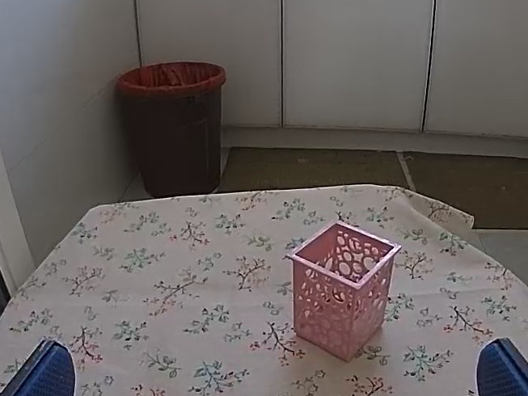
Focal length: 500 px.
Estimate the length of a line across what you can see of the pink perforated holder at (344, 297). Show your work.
Actual size ≈ 12.2 cm
Edges: (313, 343), (360, 229)
Size in pixels = √((360 − 313)² + (343 − 229)²) = 123 px
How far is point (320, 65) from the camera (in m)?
1.323
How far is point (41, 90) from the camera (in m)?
0.824
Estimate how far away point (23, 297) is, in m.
0.540
